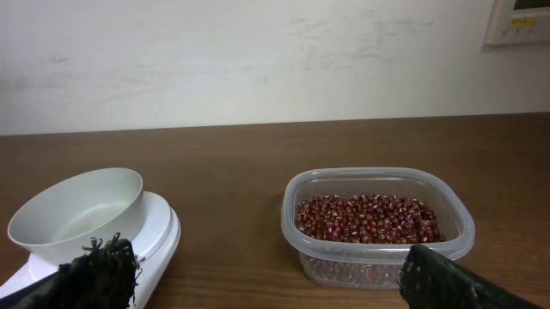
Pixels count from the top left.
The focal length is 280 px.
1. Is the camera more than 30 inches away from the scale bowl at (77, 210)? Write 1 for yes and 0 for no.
0
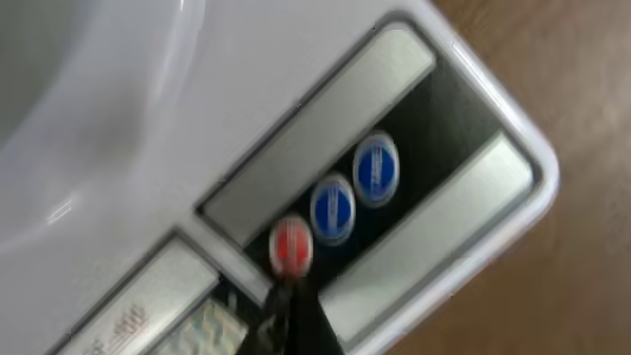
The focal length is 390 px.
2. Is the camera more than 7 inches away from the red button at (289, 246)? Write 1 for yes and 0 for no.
0
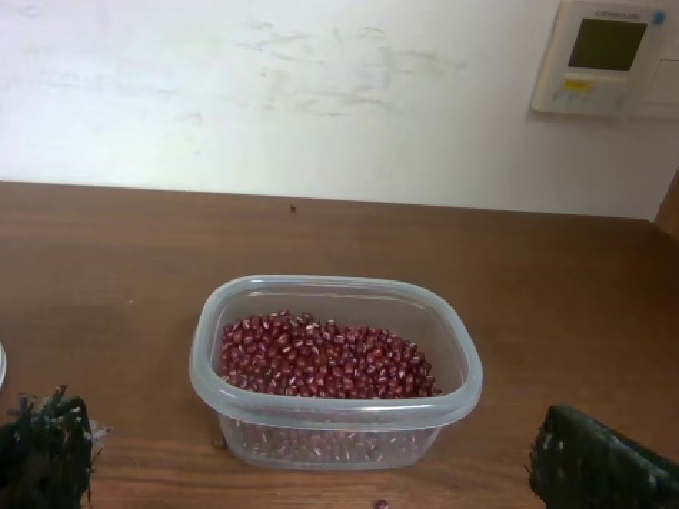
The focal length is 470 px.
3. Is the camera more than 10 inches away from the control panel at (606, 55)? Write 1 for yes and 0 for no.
1
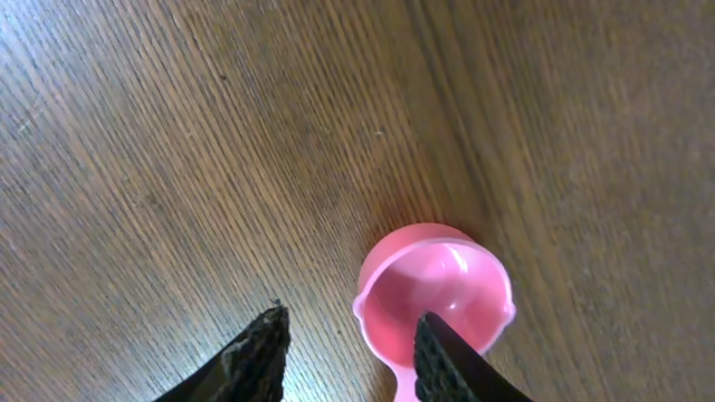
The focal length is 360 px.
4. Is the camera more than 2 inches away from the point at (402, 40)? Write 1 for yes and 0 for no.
1
